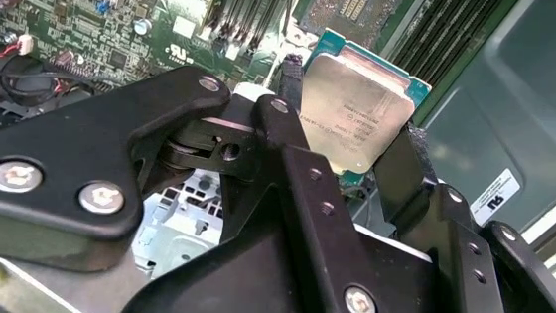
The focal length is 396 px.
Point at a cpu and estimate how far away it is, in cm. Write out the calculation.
Position in the image: (357, 104)
Endpoints: (302, 81), (395, 136)
Apparent size = √((395 - 302)² + (136 - 81)²) = 108 px
Real size ≈ 4.1 cm
Distance = focal length × real size / apparent size = 396 × 4.1 / 108 = 15.0 cm
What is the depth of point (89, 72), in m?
0.29
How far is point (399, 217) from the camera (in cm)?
13.2
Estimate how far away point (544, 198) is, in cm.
16.7
